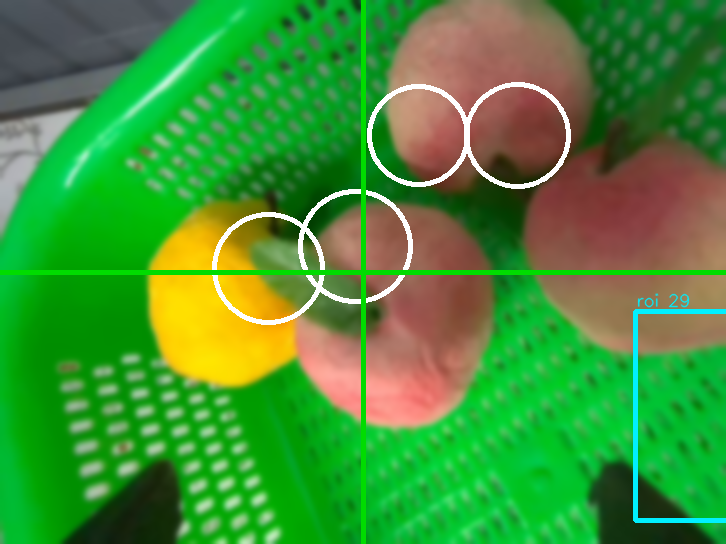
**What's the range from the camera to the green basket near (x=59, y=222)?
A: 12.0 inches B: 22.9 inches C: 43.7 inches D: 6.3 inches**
D

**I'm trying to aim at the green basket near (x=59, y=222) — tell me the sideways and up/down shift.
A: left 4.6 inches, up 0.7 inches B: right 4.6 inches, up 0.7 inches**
A

